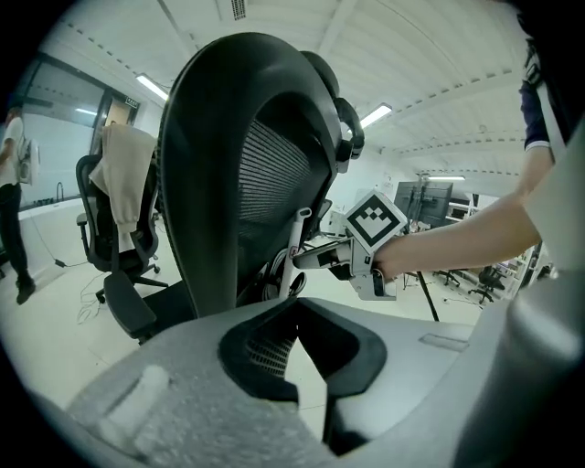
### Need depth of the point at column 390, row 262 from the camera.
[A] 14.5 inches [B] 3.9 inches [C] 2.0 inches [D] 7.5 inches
D

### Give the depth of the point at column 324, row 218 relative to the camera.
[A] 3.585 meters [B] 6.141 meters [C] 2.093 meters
A

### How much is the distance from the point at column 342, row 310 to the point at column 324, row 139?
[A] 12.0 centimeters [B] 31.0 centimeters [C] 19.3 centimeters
C

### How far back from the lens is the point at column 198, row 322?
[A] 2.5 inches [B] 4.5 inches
A

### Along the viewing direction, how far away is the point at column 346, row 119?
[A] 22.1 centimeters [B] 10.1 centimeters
A

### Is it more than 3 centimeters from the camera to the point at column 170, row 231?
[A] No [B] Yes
B

